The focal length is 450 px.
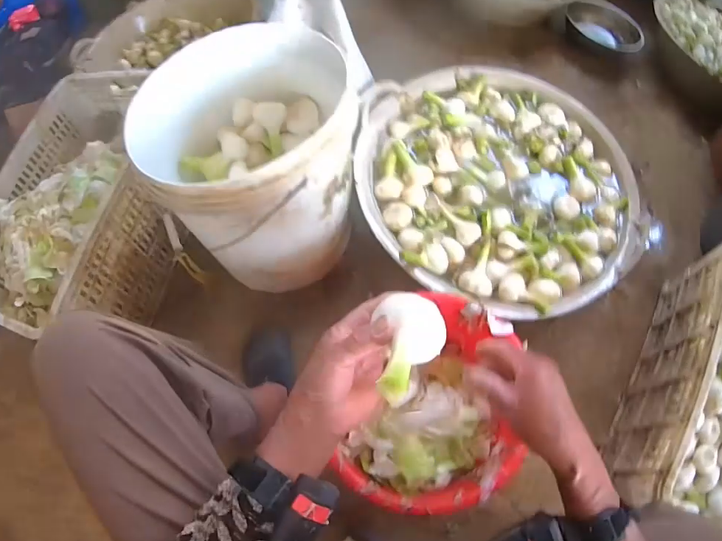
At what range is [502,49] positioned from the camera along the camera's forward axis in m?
1.121

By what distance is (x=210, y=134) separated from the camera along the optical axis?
2.455 feet

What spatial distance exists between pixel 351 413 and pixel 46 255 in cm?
60.1

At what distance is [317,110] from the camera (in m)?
0.727

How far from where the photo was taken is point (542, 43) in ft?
3.723

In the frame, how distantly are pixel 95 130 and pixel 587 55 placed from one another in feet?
4.526

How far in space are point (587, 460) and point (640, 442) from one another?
41.0 cm

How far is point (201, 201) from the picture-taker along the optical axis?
1.656 feet

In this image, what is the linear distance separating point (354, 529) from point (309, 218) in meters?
0.552

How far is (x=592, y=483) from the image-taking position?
1.008ft

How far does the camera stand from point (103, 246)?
0.658m

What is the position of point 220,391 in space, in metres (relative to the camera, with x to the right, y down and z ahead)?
(-0.181, 0.153, 0.546)

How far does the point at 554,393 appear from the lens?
0.347 m

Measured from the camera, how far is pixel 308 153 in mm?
515

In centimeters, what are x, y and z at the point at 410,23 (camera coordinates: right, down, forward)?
(13.2, -69.3, 112.2)

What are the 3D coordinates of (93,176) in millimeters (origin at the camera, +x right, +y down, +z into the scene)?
(-487, -182, 710)

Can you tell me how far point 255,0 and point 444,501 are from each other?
3.754 ft

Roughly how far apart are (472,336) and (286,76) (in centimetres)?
48.6
